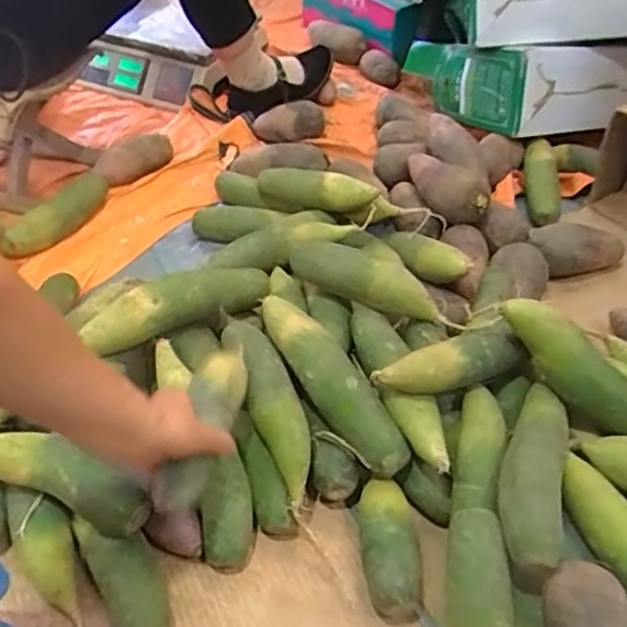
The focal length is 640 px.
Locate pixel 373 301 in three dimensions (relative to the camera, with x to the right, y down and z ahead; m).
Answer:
(0.070, -0.013, 0.750)

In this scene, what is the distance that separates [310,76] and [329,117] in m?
0.09

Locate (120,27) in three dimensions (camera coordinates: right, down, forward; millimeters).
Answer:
(-421, -623, 1413)

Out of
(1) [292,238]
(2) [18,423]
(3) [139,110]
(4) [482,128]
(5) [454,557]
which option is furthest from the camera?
(3) [139,110]

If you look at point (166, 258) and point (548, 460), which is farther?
point (166, 258)

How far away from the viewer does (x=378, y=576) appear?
0.59m

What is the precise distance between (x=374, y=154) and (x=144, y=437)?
804 mm

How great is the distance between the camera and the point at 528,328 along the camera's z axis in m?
0.63

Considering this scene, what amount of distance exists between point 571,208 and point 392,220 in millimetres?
334

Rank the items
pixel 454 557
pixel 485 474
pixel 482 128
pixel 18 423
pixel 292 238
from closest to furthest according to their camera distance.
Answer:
pixel 454 557
pixel 485 474
pixel 18 423
pixel 292 238
pixel 482 128

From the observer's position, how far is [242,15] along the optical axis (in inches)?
45.20

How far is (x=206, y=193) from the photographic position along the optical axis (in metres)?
1.11

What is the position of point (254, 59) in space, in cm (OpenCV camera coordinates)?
(-11.5, -50.1, 127.2)

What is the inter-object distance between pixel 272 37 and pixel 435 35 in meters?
0.45

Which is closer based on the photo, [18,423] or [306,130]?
[18,423]

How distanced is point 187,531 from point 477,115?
35.02 inches

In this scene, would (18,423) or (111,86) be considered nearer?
(18,423)

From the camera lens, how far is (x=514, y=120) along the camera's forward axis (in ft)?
3.63

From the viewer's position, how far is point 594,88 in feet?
3.58

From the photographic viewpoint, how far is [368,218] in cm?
91.2

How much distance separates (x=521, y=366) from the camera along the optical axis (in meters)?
0.69

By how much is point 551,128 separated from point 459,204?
1.121 feet

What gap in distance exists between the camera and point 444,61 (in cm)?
127.8
